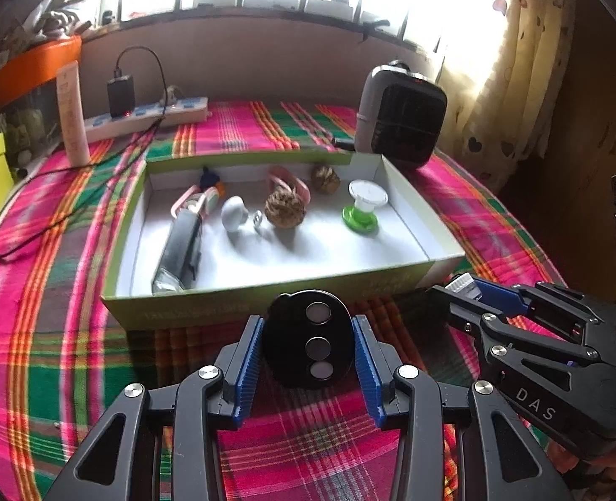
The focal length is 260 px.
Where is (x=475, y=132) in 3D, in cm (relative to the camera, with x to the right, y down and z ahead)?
(50.3, -35.8, 60.4)

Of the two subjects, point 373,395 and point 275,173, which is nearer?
point 373,395

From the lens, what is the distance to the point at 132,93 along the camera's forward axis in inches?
11.81

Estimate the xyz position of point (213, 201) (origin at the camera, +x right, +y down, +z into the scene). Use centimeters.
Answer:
(-7.8, -4.1, 20.1)

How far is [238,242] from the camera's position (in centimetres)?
18.8

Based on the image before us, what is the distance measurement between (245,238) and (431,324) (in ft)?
0.497

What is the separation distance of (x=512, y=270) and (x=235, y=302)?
291mm

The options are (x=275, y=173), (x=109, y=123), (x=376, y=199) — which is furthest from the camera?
(x=109, y=123)

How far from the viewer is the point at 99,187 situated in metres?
0.207

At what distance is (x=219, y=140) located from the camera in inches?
12.00

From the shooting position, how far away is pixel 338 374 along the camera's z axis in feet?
0.343

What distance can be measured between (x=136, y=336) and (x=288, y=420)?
0.099m

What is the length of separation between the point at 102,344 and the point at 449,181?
44.9 cm

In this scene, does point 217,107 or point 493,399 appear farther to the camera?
point 217,107

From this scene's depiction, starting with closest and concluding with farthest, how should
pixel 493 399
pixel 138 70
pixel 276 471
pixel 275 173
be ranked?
pixel 493 399, pixel 276 471, pixel 275 173, pixel 138 70

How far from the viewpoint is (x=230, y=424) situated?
6.1 centimetres

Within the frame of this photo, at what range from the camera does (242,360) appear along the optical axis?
0.083 meters

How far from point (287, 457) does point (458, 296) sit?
4.90 inches

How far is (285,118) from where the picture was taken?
0.403 meters

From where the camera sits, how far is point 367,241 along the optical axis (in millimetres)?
214

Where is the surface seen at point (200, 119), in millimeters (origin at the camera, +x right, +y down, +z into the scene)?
(-168, -206, 344)

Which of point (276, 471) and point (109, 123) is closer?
point (276, 471)

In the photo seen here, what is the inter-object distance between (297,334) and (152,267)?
117mm
